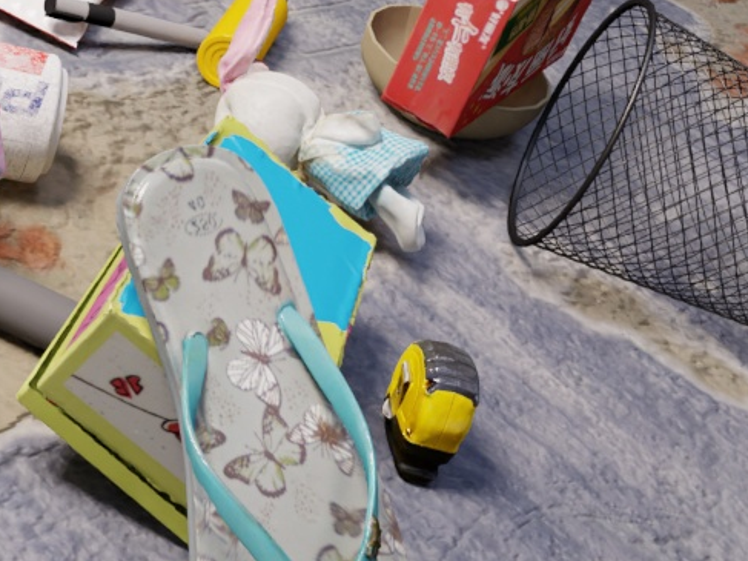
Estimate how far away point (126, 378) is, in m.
0.676
